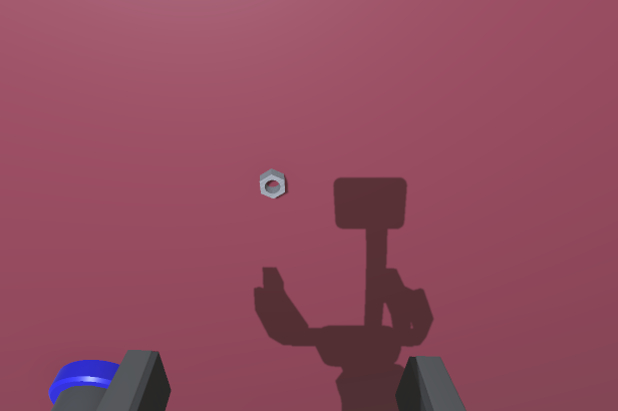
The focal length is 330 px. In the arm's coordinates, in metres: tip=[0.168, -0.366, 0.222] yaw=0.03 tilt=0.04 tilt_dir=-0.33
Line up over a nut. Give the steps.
Nut: at (272, 189)
Spot straight below the gripper: (279, 179)
Gap right in the image ≈ -0.004 m
Gap up in the image ≈ -0.006 m
Image right, in the arm's axes = (cos(yaw), sin(yaw)) = (cos(0.03), sin(0.03)) = (1.000, 0.030)
Image up, in the arm's axes = (-sin(yaw), cos(yaw)) = (-0.030, 1.000)
Move = gap right × image right + gap up × image up = -0.004 × (1.000, 0.030) + (-0.006) × (-0.030, 1.000) = (-0.004, -0.006) m
Target = tip + move = (0.168, -0.366) + (-0.004, -0.006) = (0.164, -0.372) m
Length of the move = √((-0.004)² + (-0.006)²) = 0.007 m
Lined up before moving (within 0.02 m)? 0.007 < 0.02, so yes
